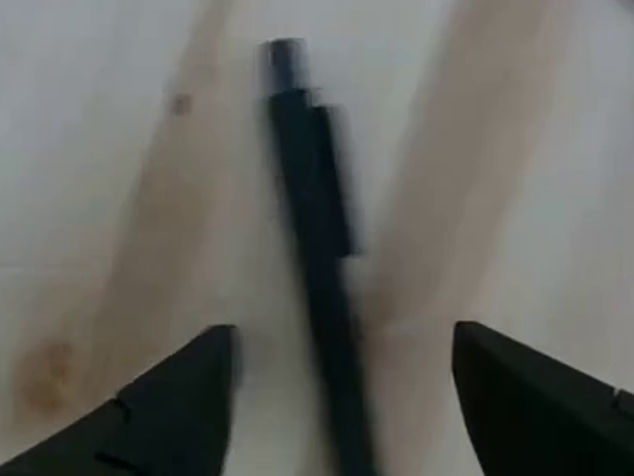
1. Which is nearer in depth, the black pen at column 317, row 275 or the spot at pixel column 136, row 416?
the spot at pixel column 136, row 416
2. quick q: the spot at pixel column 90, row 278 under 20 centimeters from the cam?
yes
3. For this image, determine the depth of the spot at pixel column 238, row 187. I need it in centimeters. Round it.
10 centimeters
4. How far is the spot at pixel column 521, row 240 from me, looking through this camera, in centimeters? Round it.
12 centimeters
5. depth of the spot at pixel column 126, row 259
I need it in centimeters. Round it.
10 centimeters
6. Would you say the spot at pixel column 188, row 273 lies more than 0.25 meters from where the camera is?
no
